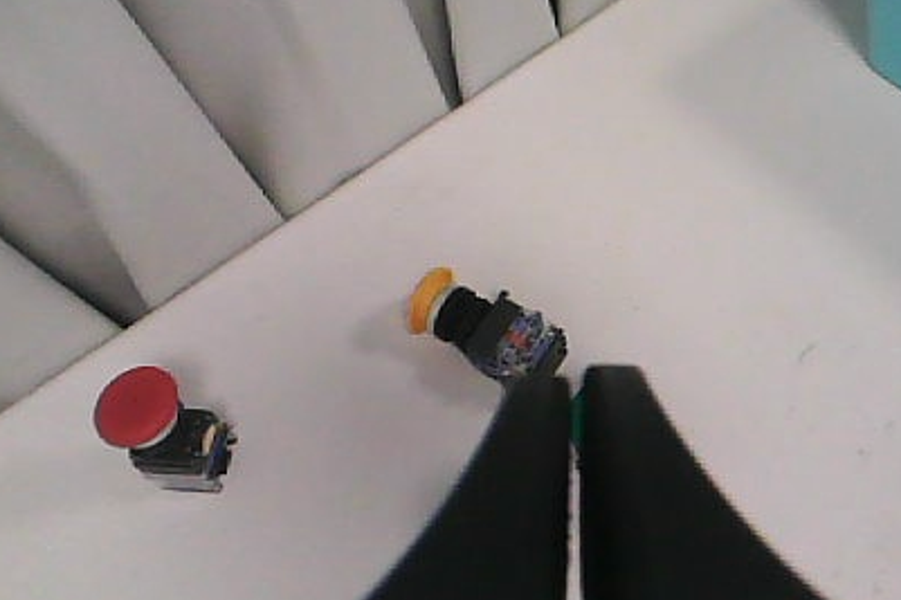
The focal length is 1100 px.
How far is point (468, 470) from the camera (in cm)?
9.3
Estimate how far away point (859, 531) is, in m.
0.497
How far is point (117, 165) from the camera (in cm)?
50.9
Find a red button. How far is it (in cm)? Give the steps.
Location: (138, 407)
Endpoints: (95, 406), (178, 406)
Size in pixels = 178 − 95 = 83 px
Real size ≈ 3.7 cm
Distance = focal length × real size ÷ size in pixels = 1100 × 3.7 ÷ 83 = 49.0 cm
